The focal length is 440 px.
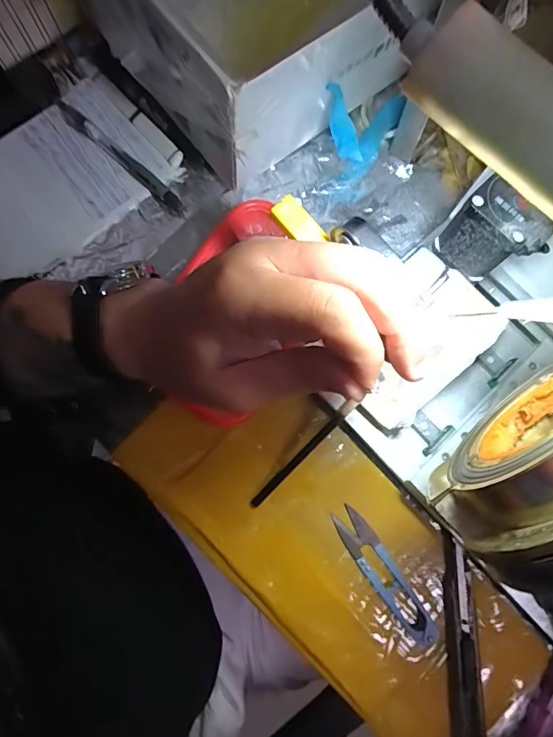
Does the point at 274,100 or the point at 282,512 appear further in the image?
the point at 282,512

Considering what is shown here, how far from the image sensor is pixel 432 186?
37.9cm

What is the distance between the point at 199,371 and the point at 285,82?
0.198 metres

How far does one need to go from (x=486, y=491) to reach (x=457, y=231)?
0.168 meters

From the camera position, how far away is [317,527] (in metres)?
0.312

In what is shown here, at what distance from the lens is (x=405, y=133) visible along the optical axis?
1.160 ft

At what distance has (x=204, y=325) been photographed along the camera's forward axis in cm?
18.2

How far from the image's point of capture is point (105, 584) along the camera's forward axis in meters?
0.331

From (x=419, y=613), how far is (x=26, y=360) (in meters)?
0.302

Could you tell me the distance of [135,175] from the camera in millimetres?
373

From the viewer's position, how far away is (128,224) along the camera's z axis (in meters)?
0.371

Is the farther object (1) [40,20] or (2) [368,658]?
(1) [40,20]

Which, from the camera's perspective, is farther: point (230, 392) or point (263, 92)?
point (263, 92)

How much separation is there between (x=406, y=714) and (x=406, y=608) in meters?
0.067

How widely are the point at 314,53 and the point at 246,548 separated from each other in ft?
1.082

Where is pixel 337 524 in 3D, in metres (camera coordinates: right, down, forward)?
(0.044, 0.111, 0.311)

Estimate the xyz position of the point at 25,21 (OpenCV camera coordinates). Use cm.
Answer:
(-21.3, -29.4, 37.0)

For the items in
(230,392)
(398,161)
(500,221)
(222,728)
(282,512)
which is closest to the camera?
(230,392)

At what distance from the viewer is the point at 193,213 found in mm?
370

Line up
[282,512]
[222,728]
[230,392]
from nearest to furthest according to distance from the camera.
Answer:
[230,392], [282,512], [222,728]

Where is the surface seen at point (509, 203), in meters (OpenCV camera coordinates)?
(0.135, -0.095, 0.252)

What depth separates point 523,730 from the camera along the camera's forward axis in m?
0.296

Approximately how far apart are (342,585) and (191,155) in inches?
14.24
